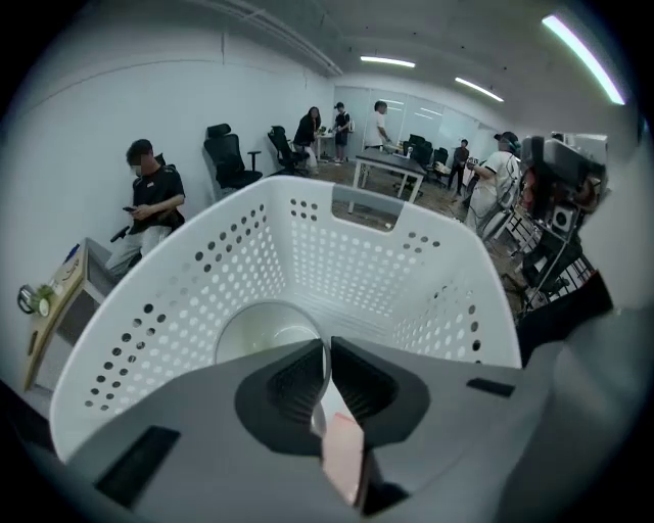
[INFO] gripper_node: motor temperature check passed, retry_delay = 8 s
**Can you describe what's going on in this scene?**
A gripper is positioned over a white plastic basket with holes in its sides, in a white-walled room. Several people are around the room, including one seated on the left looking at a phone. Office chairs, tables and some equipment are visible in the background under long ceiling lights.

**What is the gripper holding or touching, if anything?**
A whitish, round-rimmed object, possibly a cup

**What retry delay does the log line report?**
The log line reports a retry delay of 8 s.

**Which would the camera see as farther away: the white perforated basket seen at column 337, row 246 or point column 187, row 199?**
Point column 187, row 199

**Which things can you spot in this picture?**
Basket, gripper, people, office chairs, tables, ceiling lights, small plant

